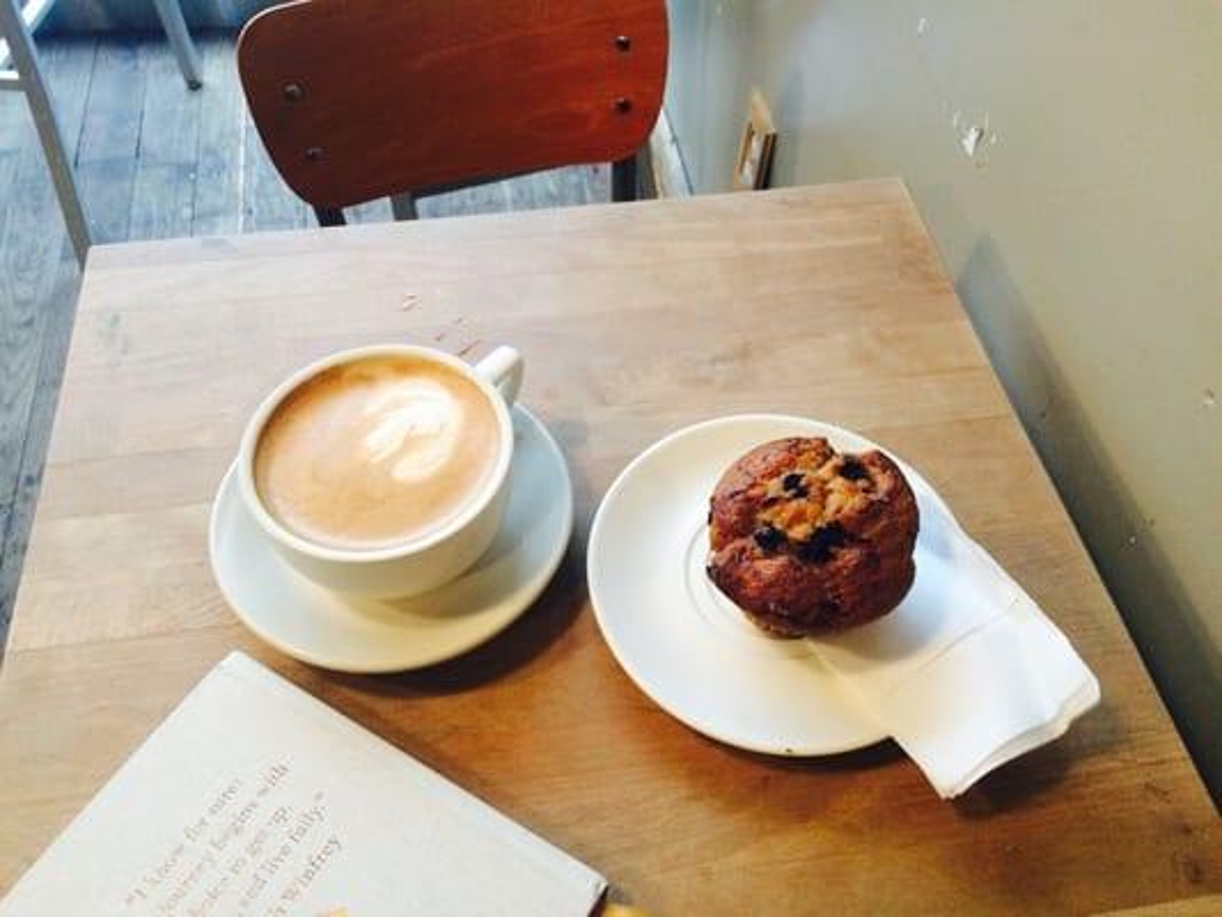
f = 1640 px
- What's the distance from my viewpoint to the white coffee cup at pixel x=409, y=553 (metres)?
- Approx. 0.661 metres
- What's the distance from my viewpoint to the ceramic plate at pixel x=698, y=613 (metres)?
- Approx. 0.703 metres
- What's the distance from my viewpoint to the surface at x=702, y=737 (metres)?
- Approx. 0.683 metres
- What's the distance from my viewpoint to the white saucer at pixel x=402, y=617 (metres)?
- Approx. 0.703 metres
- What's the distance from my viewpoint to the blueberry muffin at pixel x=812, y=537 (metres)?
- Approx. 0.650 metres
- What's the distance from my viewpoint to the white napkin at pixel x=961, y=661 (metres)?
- Approx. 0.659 metres
